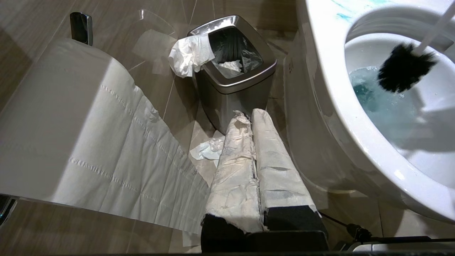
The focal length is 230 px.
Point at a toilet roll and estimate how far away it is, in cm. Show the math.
Location: (94, 156)
Endpoints: (93, 210), (122, 65)
Size in the image = √((122 − 93)² + (210 − 65)²) = 148 px
True size ≈ 10.5 cm
Depth = focal length × true size ÷ size in the image = 230 × 10.5 ÷ 148 = 16.3 cm
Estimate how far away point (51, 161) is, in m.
0.130
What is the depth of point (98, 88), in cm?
15.3
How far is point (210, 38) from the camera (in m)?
0.620
